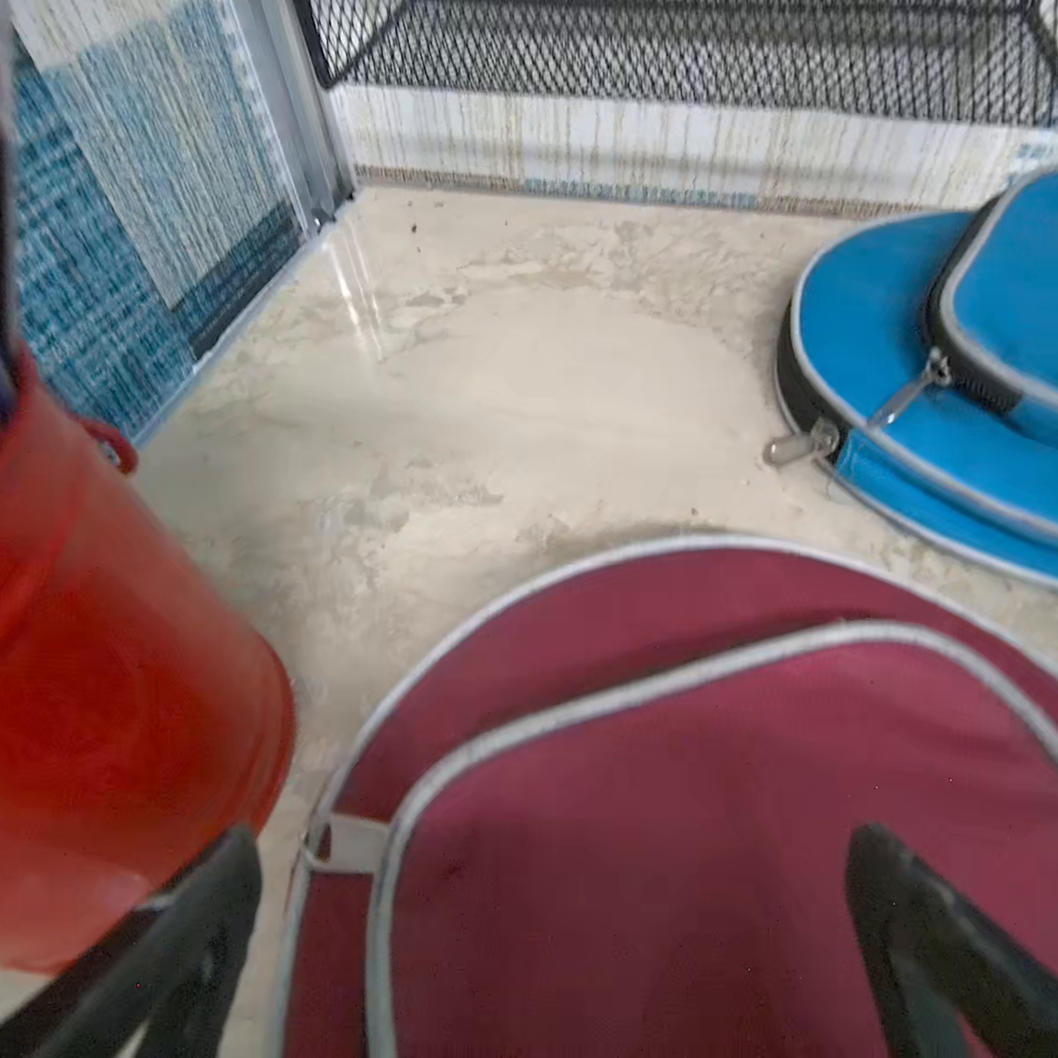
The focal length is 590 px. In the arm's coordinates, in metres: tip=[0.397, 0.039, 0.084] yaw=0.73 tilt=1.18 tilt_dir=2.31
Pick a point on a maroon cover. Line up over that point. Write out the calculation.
Maroon cover: at (616, 872)
Where the gripper would land: (564, 901)
Offset right in the image ~ 0.012 m
Offset up in the image ~ 0.006 m
Image right, in the arm's axes = (cos(yaw), sin(yaw)) = (cos(0.73), sin(0.73)) = (0.745, 0.667)
Image up, in the arm's axes = (-sin(yaw), cos(yaw)) = (-0.667, 0.745)
Move = offset right * image right + offset up * image up = 0.012 * (0.745, 0.667) + 0.006 * (-0.667, 0.745) = (0.005, 0.012) m
New position = tip + move = (0.397, 0.039) + (0.005, 0.012) = (0.402, 0.051) m
Distance to move = sqrt(0.005**2 + 0.012**2) = 0.013 m
Lined up to begin with (within 0.02 m)? 0.013 < 0.02, so yes
